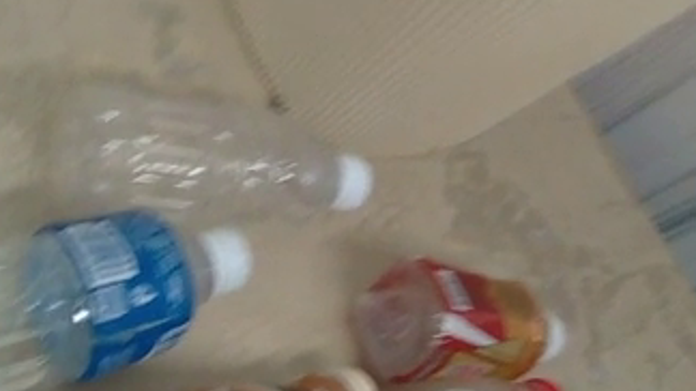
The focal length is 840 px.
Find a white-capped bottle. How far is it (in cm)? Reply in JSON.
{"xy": [132, 145], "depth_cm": 37.8}
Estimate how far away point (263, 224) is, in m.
0.461
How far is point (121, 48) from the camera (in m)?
0.457
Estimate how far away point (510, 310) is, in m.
0.453
